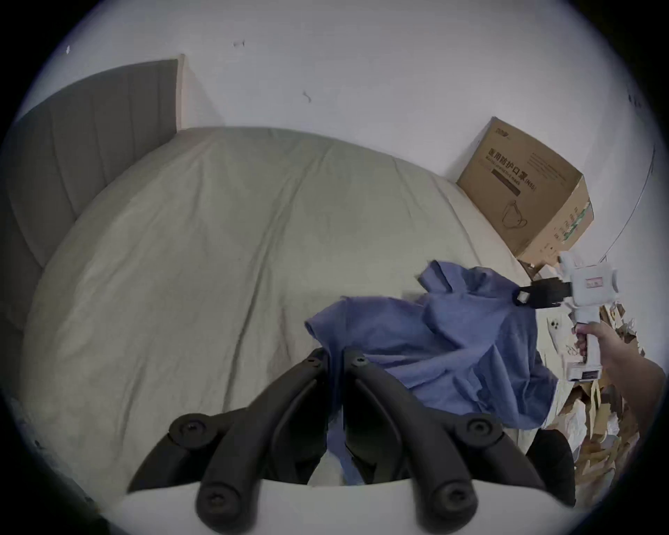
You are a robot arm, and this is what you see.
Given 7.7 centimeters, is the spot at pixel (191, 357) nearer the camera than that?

Nope.

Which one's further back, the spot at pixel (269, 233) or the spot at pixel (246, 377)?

The more distant is the spot at pixel (269, 233).

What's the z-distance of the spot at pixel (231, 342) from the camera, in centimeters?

About 18.6 centimeters.

